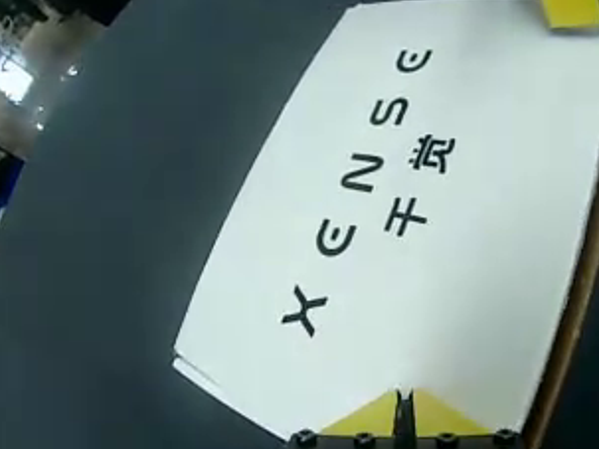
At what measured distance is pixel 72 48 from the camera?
2.718 m

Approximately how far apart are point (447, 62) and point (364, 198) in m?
0.066

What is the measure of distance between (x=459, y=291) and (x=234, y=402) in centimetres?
9.6

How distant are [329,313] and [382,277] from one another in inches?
0.86

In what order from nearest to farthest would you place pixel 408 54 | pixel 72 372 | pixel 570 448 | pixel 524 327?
pixel 524 327, pixel 570 448, pixel 408 54, pixel 72 372

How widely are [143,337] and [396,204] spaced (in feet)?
0.638

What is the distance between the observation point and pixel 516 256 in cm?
10.6

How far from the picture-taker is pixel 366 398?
11.7 cm

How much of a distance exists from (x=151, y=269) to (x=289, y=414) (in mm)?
169

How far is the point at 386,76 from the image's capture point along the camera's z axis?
0.538 ft

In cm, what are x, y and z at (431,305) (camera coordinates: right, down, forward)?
(3.8, 2.4, 11.6)

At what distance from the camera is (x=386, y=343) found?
120 millimetres

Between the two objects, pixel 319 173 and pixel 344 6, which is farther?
pixel 344 6

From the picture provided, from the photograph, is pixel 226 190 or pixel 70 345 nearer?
pixel 226 190

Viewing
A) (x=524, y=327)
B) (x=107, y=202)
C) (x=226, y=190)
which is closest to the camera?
(x=524, y=327)

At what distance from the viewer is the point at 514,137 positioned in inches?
4.71

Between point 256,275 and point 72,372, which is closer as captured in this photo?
point 256,275

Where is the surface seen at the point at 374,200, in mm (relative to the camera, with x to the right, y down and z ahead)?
(26, -8, 142)

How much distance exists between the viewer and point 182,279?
24.9 cm

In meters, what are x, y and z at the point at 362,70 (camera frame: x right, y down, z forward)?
(0.025, -0.068, 0.174)

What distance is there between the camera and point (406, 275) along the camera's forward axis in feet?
0.408

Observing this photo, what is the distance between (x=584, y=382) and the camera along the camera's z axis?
126 mm

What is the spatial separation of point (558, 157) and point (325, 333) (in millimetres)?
94
